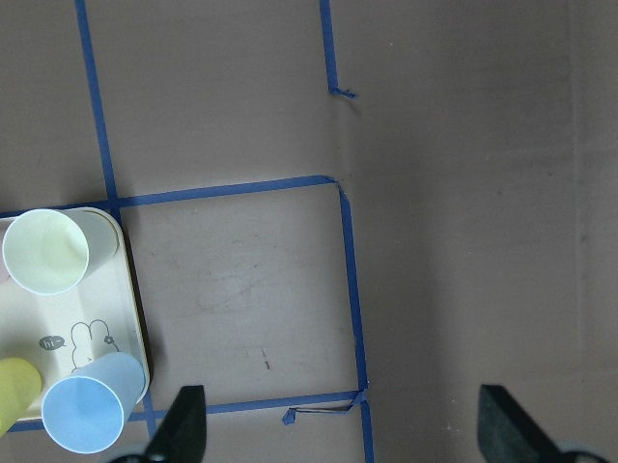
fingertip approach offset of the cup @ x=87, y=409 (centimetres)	28.3
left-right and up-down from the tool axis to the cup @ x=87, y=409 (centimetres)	left by 24.6; down by 15.8
